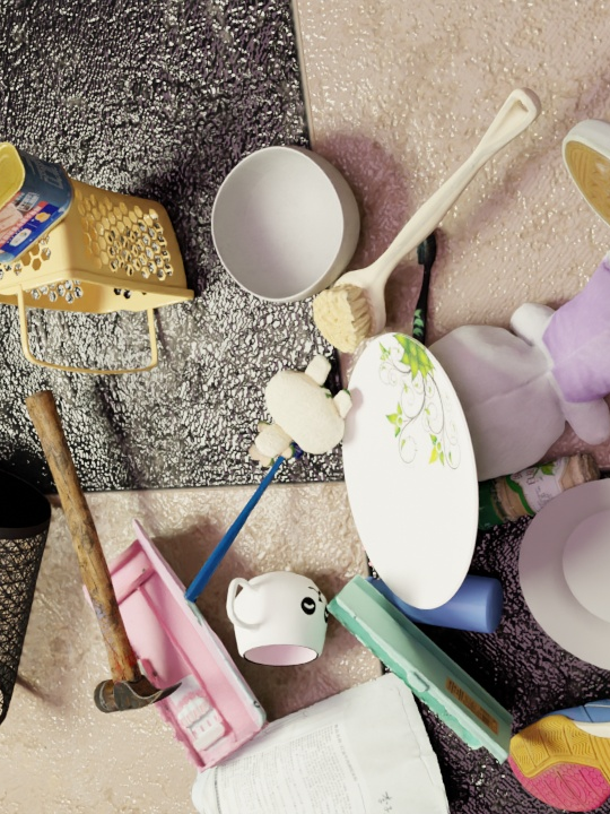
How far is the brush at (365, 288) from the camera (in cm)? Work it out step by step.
Opposite edges: (540, 110), (323, 337)
Real span parallel to the image plane ≈ 25.5 cm
Apparent span = √((540 - 323)² + (337 - 110)²) = 314 px
Focal length ≈ 1040 px
Distance from the camera = focal length · real span / apparent span = 1040 · 25.5 / 314 = 84.5 cm
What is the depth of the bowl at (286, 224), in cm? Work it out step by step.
Opposite edges: (286, 146), (286, 302)
Real span parallel to the image plane ≈ 13.9 cm
Apparent span = 302 - 146 = 156 px
Distance from the camera = focal length · real span / apparent span = 1040 · 13.9 / 156 = 92.7 cm
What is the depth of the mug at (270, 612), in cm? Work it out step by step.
Opposite edges: (227, 615), (326, 615)
Real span parallel to the image plane ≈ 9.2 cm
Apparent span = 326 - 227 = 99 px
Distance from the camera = focal length · real span / apparent span = 1040 · 9.2 / 99 = 96.6 cm
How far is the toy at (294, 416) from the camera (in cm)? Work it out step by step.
Opposite edges: (315, 355), (315, 454)
Real span parallel to the image plane ≈ 9.2 cm
Apparent span = 454 - 355 = 99 px
Distance from the camera = focal length · real span / apparent span = 1040 · 9.2 / 99 = 96.6 cm
